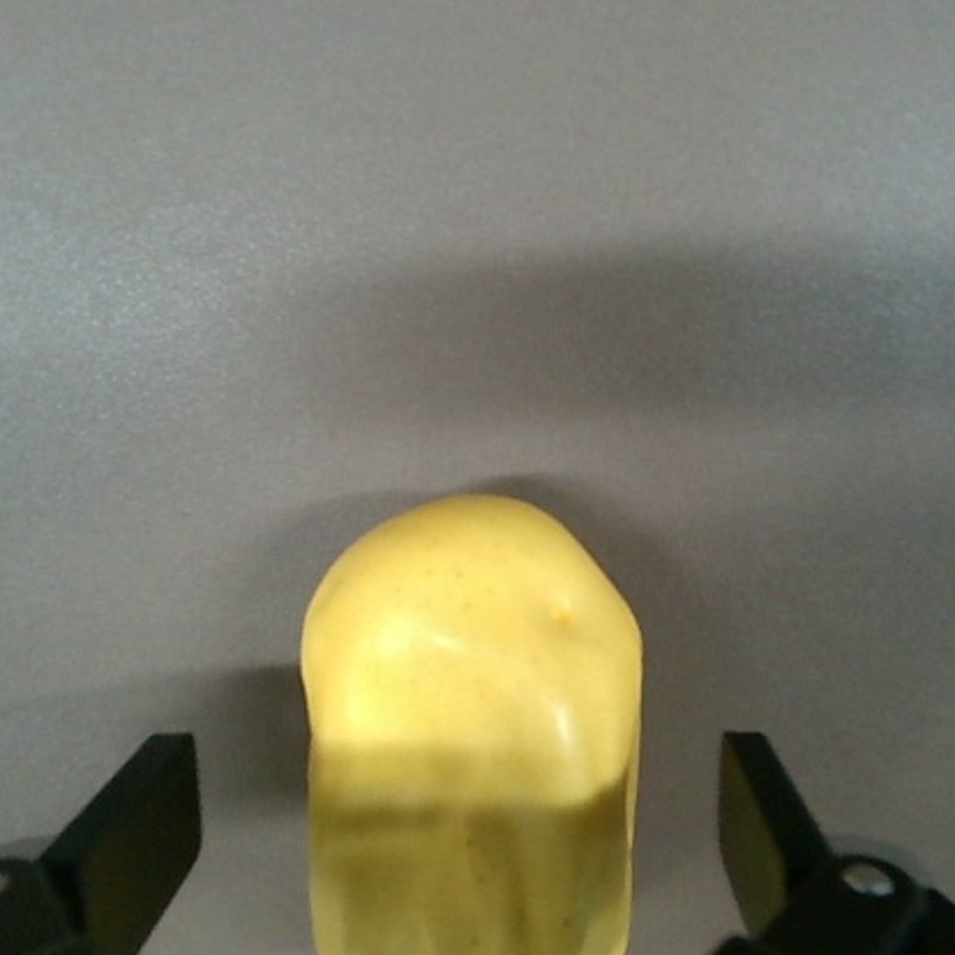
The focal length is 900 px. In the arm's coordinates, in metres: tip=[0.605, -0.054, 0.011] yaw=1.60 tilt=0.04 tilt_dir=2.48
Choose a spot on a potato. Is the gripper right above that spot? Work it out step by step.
Potato: pixel (469, 760)
Going straight down, the gripper lands at: (460, 793)
Offset right in the image: about 0.003 m
Offset up in the image: about 0.019 m
Image right, in the arm's axes = (cos(yaw), sin(yaw)) = (cos(1.60), sin(1.60)) = (-0.029, 1.000)
Image up, in the arm's axes = (-sin(yaw), cos(yaw)) = (-1.000, -0.029)
Move = offset right * image right + offset up * image up = 0.003 * (-0.029, 1.000) + 0.019 * (-1.000, -0.029) = (-0.019, 0.002) m
Goal = tip + move = (0.605, -0.054) + (-0.019, 0.002) = (0.586, -0.052) m
Distance to move = sqrt((-0.019)^2 + 0.002^2) = 0.019 m
Lined up (within 0.02 m)? 0.019 < 0.02, so yes
